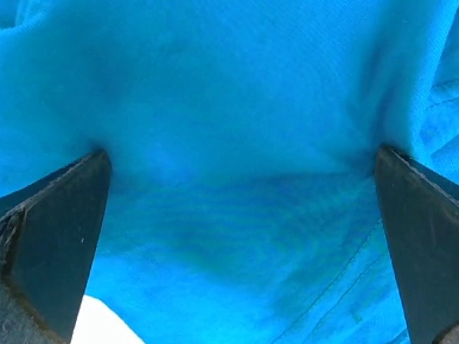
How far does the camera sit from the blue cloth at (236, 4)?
It's roughly 12.8cm from the lens.
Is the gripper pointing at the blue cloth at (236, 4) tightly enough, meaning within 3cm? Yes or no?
no
